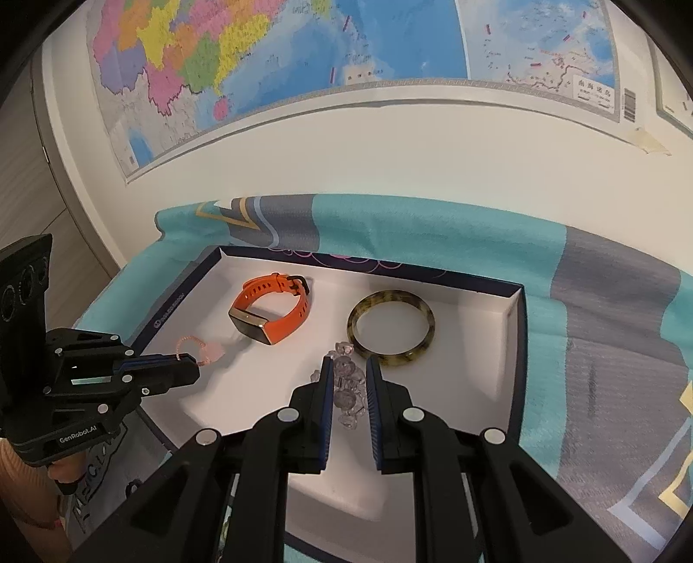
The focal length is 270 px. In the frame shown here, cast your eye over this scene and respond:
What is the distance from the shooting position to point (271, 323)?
0.604 ft

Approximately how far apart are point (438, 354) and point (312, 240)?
201 millimetres

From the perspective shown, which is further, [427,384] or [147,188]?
[147,188]

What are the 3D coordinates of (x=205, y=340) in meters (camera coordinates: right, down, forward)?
(-0.130, 0.037, 0.215)

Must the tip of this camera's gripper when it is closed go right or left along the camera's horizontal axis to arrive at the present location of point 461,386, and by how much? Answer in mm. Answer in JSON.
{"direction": "right", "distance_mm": 69}

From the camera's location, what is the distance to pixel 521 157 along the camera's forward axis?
0.522ft

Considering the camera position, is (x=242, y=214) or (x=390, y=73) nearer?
(x=390, y=73)

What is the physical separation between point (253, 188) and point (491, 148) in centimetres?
28.5

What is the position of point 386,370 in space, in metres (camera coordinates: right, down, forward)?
(0.025, 0.046, 0.166)

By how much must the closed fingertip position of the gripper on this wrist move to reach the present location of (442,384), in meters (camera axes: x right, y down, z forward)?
(0.057, 0.016, 0.022)

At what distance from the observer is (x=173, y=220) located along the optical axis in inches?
16.48

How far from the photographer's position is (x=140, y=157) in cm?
37.4

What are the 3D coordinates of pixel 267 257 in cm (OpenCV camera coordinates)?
(-7.9, -4.1, 24.8)

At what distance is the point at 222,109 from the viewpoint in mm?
239

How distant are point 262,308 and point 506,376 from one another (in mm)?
199

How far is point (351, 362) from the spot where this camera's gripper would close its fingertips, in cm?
0.7

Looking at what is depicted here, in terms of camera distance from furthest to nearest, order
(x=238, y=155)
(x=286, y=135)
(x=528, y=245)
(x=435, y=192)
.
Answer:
(x=238, y=155) → (x=286, y=135) → (x=435, y=192) → (x=528, y=245)

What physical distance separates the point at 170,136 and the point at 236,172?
171mm

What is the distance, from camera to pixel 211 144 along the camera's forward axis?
0.940ft

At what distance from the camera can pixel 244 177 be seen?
1.013ft

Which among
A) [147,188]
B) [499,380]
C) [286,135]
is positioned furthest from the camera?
[147,188]

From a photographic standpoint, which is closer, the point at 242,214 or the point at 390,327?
the point at 390,327

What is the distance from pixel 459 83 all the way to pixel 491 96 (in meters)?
0.027

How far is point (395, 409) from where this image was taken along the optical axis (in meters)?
0.084

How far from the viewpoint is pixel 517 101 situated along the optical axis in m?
0.128

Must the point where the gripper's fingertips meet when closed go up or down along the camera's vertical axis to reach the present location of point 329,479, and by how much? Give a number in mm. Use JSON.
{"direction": "down", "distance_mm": 65}

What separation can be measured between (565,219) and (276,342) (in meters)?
0.269
